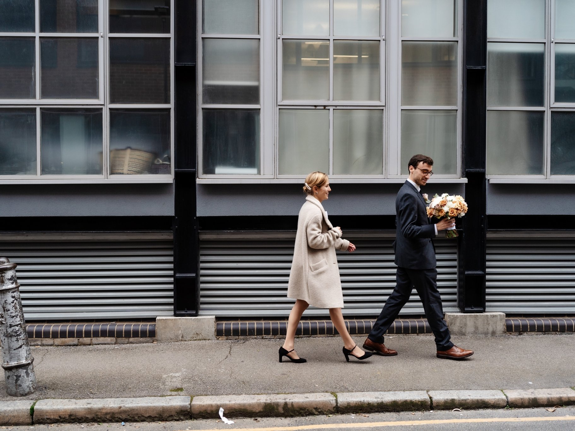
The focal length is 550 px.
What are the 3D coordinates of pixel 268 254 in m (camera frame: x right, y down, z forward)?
(-0.25, 0.52, 7.29)

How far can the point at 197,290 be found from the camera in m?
7.06

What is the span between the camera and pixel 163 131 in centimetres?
716

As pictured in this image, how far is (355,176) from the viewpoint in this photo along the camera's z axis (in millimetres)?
7278

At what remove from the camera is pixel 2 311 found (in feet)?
16.1

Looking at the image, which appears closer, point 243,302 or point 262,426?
point 262,426

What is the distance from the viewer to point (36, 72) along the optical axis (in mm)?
7031

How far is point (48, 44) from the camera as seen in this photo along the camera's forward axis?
706 centimetres

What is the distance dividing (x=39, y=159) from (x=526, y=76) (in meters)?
6.47

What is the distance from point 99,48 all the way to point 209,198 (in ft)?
7.81

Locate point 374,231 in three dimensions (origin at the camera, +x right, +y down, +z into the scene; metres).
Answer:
(1.13, 0.21, 7.24)

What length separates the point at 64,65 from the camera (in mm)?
7073

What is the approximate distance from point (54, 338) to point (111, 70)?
344 centimetres

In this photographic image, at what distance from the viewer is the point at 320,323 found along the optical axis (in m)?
7.04

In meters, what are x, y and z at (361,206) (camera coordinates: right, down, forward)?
(0.96, -0.12, 7.19)

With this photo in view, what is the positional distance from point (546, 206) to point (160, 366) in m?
5.24

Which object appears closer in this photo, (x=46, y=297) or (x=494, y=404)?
(x=494, y=404)

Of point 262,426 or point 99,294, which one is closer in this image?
point 262,426

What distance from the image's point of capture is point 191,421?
4.75m

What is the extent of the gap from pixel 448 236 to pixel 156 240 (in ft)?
11.8

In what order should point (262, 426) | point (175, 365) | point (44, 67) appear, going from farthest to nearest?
point (44, 67) → point (175, 365) → point (262, 426)

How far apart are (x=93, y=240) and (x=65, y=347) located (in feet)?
4.46

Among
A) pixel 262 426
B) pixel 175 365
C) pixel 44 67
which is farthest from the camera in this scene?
pixel 44 67
